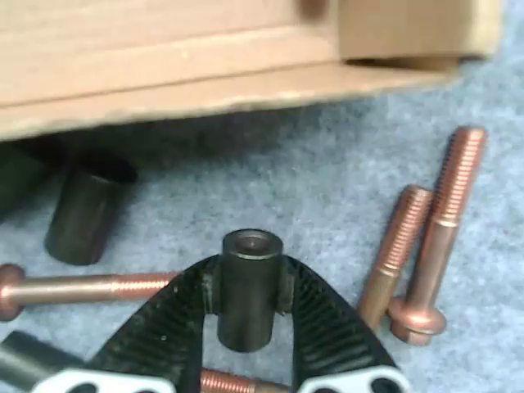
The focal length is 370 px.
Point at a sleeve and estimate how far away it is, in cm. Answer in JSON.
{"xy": [248, 314], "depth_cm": 11.2}
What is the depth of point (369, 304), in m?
0.13
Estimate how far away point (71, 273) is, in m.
0.13
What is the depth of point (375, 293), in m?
0.12
